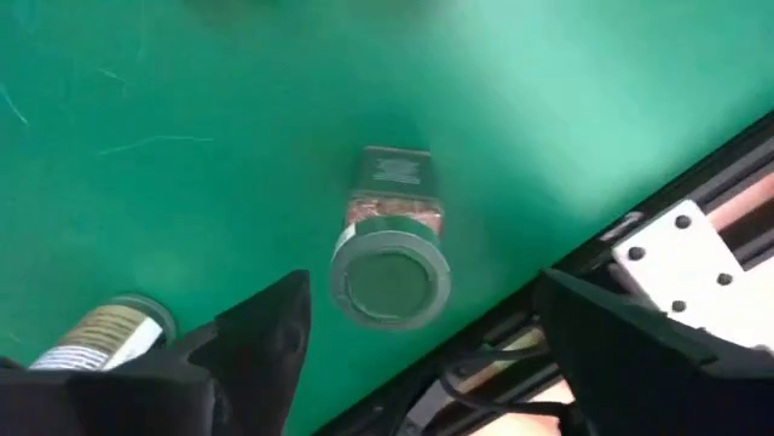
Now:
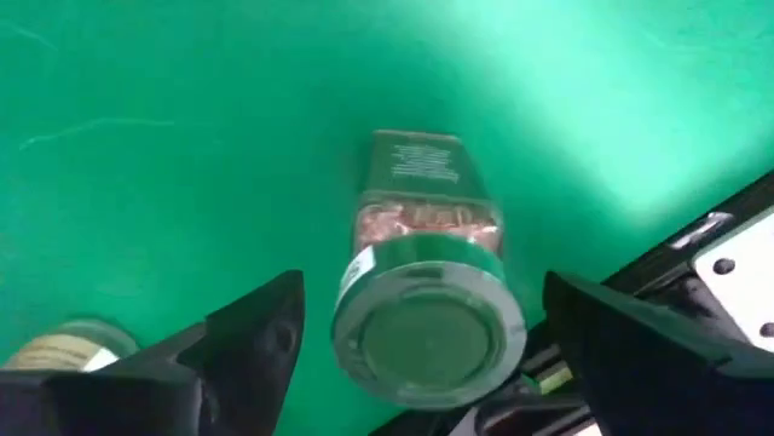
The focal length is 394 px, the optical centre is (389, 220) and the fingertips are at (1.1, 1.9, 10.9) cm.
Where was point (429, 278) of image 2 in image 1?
[388, 240]
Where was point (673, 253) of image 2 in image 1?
[599, 244]
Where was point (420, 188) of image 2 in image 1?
[391, 188]
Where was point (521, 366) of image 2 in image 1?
[483, 336]
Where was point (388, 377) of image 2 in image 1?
[365, 307]
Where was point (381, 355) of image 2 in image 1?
[360, 291]
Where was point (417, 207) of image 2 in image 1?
[388, 201]
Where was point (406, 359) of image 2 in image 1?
[375, 295]
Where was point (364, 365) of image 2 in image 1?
[348, 296]
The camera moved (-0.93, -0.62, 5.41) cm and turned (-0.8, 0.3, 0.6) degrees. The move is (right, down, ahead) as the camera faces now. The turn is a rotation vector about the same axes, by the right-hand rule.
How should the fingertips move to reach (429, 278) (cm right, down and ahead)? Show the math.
Match in image 1: (388, 240)
Lens distortion: small
Corrected for the turn = (388, 240) rotated by (0.8, -0.3, -0.6) degrees = (386, 235)
Parallax in x = 386 − 429 = -43 px
Pixels from centre = 386 − 389 = -3 px
Depth = (focal length × move right − pixels from centre × move ahead) ÷ parallax = (394 × (-0.93) − (-3) × 5.41) ÷ (-43) = (-366.42 − (-16.23)) ÷ (-43) = -350.19 ÷ (-43) = 8.1 cm
Right of the camera = (x − centre x) × depth ÷ focal length = (429 − 389) × 8.1 ÷ 394 = 0.8 cm
Down from the camera = (y − centre y) × depth ÷ focal length = (278 − 220) × 8.1 ÷ 394 = 1.2 cm
Offset = (right, down, depth) − fingertips = (0.8, 1.2, 8.1) − (1.1, 1.9, 10.9) = (-0.3, -0.7, -2.8) cm
If I closed now, would that point be between the fingertips? maybe
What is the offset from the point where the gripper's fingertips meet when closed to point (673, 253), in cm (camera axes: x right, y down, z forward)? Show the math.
Match in image 1: (599, 244)
Lens distortion: small
Corrected for the turn = (599, 244) rotated by (0.8, -0.3, -0.6) degrees = (596, 236)
Parallax in x = 596 − 673 = -77 px
Pixels from centre = 596 − 389 = 207 px
Depth = (focal length × move right − pixels from centre × move ahead) ÷ parallax = (394 × (-0.93) − 207 × 5.41) ÷ (-77) = (-366.42 − 1119.87) ÷ (-77) = -1486.29 ÷ (-77) = 19.3 cm
Right of the camera ≈ 14.1 cm
Down from the camera ≈ 1.7 cm
Offset = (right, down, depth) − fingertips = (14.1, 1.7, 19.3) − (1.1, 1.9, 10.9) = (13.0, -0.2, 8.4) cm
If I closed now, would that point be between the fingertips? no
